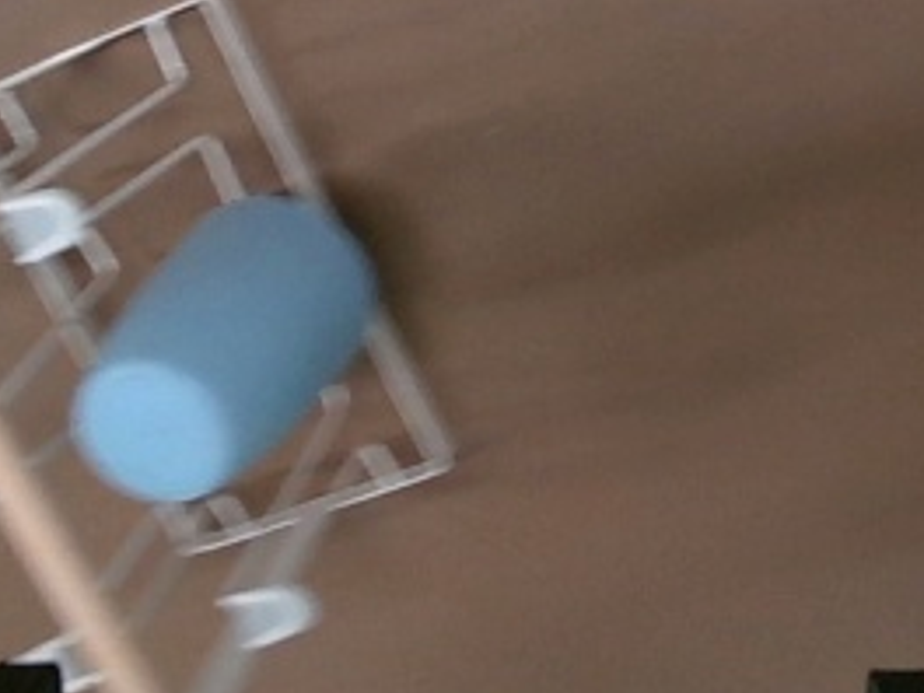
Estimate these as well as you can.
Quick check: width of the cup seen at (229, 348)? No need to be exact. 0.07 m
